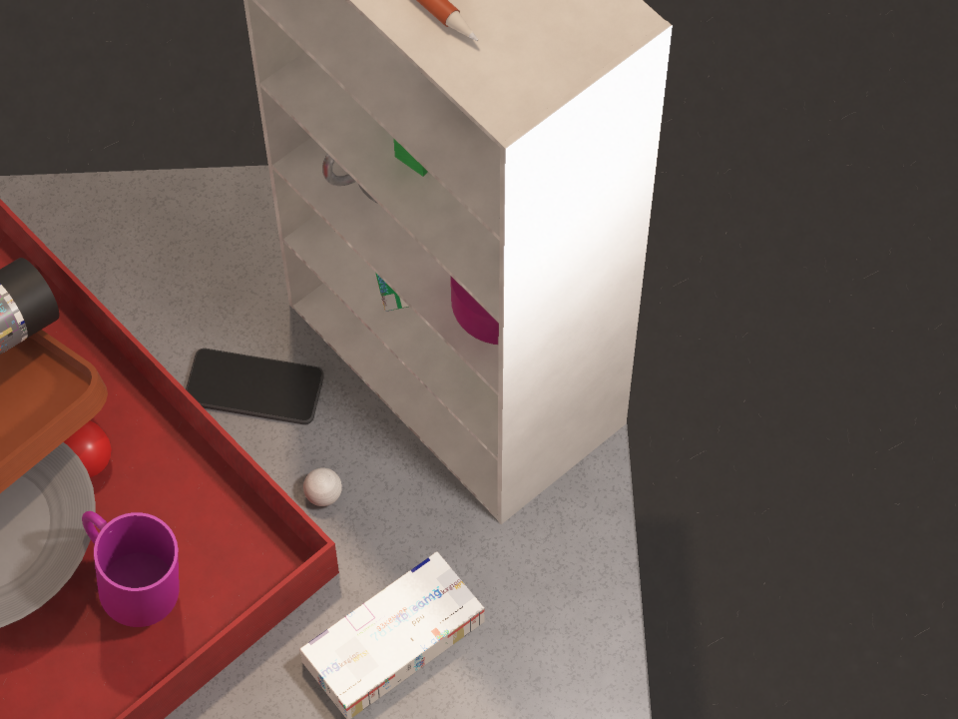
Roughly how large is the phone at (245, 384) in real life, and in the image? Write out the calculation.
Physical size: about 14.1 cm
Edge pixels: (190, 375), (319, 397)
Size in pixels = sqrt((319 - 190)^2 + (397 - 375)^2) = 131 px
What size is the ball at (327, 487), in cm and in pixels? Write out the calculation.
Physical size: about 3.9 cm
Edge pixels: (303, 487), (341, 487)
Size in pixels = 341 - 303 = 38 px
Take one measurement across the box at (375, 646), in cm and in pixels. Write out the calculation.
Physical size: about 17.6 cm
Edge pixels: (321, 686), (463, 583)
Size in pixels = sqrt((463 - 321)^2 + (686 - 583)^2) = 175 px
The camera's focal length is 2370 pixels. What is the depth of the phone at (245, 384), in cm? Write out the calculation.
Distance from the camera = focal length * physical size / size in pixels = 2370 * 14.1 / 131 = 255.1 cm
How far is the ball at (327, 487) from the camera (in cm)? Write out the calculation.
Distance from the camera = focal length * physical size / size in pixels = 2370 * 3.9 / 38 = 243.2 cm
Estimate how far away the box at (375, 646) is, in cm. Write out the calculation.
Distance from the camera = focal length * physical size / size in pixels = 2370 * 17.6 / 175 = 238.4 cm
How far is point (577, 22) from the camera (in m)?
1.886
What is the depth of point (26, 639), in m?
2.393
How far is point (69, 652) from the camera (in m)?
2.386
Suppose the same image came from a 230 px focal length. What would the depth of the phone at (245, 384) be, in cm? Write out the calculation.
Distance from the camera = focal length * physical size / size in pixels = 230 * 14.1 / 131 = 24.8 cm
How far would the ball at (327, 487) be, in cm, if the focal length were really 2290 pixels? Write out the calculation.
Distance from the camera = focal length * physical size / size in pixels = 2290 * 3.9 / 38 = 235.0 cm
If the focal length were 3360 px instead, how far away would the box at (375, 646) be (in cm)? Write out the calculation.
Distance from the camera = focal length * physical size / size in pixels = 3360 * 17.6 / 175 = 337.9 cm
